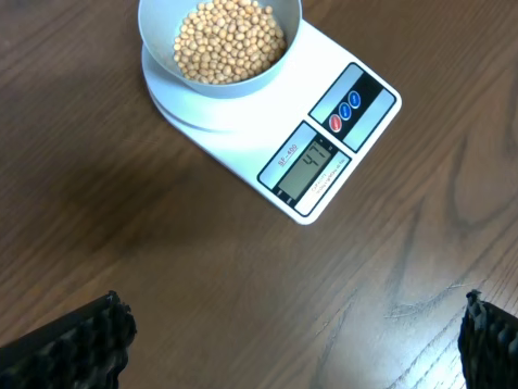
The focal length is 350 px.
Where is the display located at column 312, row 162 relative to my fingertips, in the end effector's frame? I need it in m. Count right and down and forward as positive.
0.012, 0.037, 0.218

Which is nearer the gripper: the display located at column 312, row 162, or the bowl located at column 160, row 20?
display

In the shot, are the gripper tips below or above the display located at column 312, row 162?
below

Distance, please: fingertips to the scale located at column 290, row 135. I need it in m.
0.229

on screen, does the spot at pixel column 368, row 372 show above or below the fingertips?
below

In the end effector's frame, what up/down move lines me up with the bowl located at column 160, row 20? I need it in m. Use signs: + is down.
-0.075

